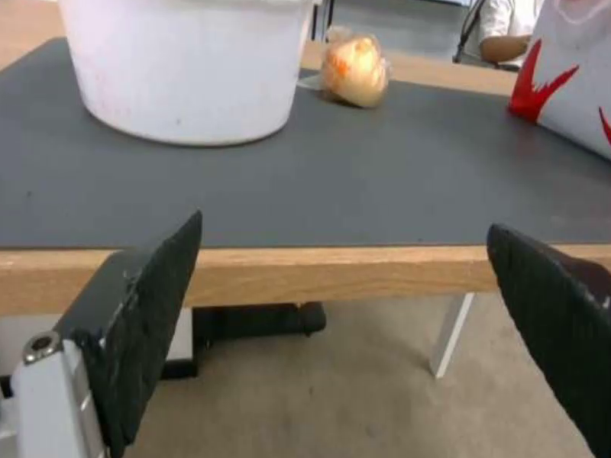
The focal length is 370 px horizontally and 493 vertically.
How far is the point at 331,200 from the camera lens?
0.290 m

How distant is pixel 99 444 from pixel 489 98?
2.335 ft

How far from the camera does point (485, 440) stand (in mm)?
1114

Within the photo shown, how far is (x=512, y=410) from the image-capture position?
1208 mm

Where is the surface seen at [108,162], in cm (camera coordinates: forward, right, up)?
(28.0, -14.7, 3.7)

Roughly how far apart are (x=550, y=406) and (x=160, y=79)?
1460mm

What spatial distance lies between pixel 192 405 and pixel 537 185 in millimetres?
975

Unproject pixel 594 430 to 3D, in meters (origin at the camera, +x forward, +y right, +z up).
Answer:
(0.084, 0.068, -0.036)

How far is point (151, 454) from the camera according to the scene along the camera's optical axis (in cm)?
94.8

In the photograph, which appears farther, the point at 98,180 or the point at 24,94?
the point at 24,94

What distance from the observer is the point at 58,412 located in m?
0.065

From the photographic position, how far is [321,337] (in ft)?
4.313

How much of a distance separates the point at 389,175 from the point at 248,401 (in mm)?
895

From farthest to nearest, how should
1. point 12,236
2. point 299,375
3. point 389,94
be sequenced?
point 299,375 → point 389,94 → point 12,236

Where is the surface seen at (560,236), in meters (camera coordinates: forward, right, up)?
(0.305, 0.215, -0.004)

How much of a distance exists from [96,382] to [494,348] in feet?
5.157

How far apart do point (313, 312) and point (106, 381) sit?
1.241 meters

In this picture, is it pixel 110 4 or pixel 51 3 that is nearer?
pixel 110 4

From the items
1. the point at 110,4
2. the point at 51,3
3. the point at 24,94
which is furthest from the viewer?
the point at 51,3

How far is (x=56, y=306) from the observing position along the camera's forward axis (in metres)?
0.220

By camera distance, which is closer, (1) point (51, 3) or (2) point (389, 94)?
(2) point (389, 94)

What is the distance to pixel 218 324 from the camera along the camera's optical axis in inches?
48.25

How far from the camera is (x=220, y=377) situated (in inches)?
44.80
